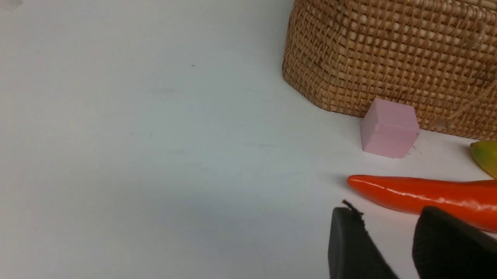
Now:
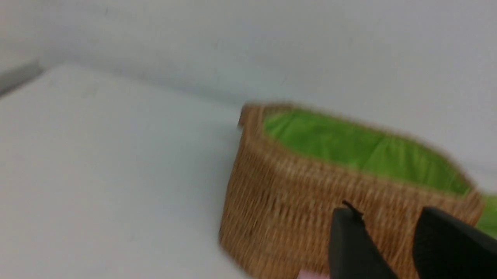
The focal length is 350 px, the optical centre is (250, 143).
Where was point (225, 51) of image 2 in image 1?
out of view
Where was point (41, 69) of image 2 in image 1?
out of view
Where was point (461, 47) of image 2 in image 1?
out of view
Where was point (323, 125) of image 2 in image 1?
out of view
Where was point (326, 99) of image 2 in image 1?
out of view
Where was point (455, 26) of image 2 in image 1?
out of view
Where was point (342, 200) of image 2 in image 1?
[435, 26]
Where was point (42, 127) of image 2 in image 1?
out of view
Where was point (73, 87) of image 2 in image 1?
out of view
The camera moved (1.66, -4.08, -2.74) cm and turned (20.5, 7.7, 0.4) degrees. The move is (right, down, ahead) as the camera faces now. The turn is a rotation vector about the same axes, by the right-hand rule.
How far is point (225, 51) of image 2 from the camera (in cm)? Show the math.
Same point in image 1: out of view, so can't triangulate
Depth ≈ 71.0 cm
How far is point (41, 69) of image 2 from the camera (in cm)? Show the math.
Same point in image 1: out of view, so can't triangulate
Depth ≈ 76.2 cm
